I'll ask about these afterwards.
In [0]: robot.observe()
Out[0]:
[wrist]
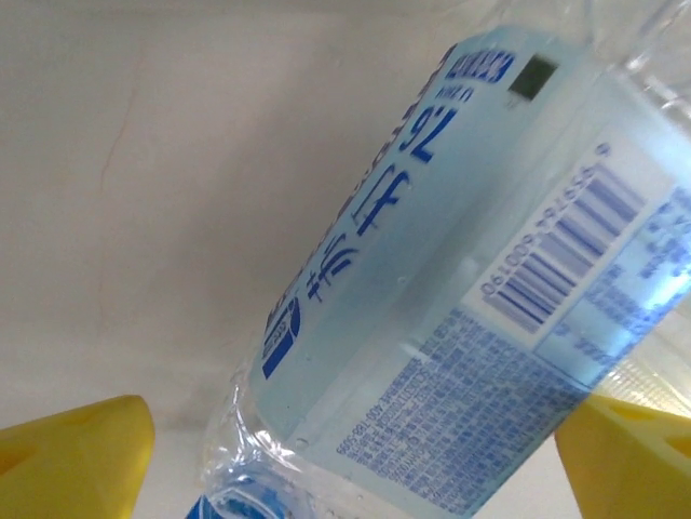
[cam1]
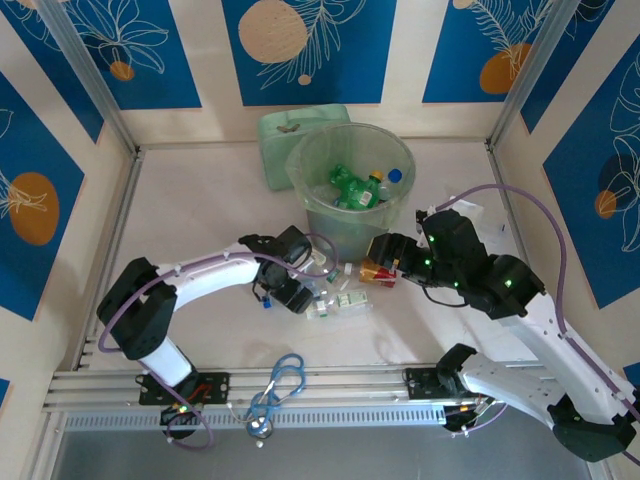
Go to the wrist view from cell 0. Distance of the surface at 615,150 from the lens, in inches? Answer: 2.3 inches
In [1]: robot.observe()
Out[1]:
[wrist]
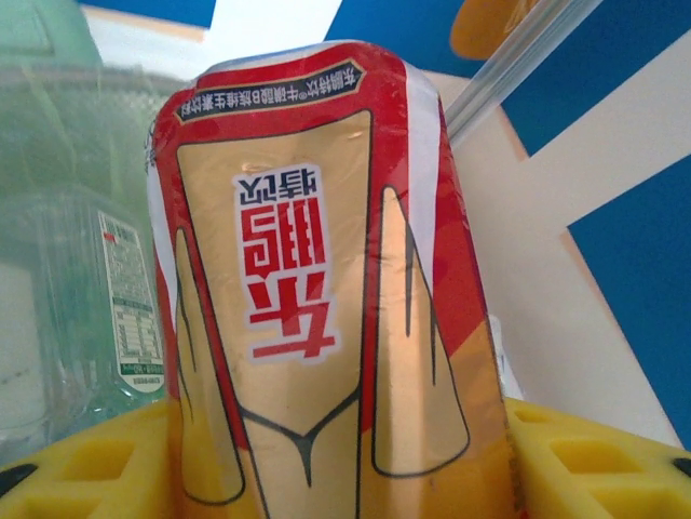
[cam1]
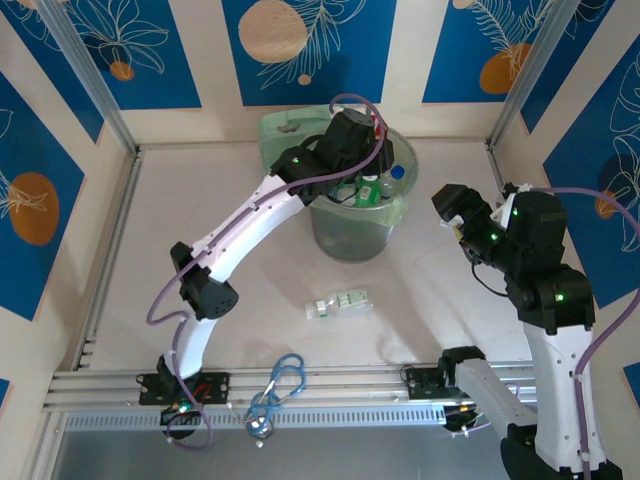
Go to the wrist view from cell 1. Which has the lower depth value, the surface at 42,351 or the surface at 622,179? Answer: the surface at 42,351
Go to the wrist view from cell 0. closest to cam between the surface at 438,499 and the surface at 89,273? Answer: the surface at 438,499
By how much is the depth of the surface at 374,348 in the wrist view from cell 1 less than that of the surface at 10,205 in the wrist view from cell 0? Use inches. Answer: 2.1 inches
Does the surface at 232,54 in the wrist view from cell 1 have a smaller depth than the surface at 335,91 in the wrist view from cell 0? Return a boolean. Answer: false
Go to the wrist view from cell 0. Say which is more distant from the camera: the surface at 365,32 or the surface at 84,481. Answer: the surface at 365,32
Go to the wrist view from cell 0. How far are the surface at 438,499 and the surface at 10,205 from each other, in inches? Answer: 5.0 inches
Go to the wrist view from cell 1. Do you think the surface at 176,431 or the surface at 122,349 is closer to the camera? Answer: the surface at 176,431
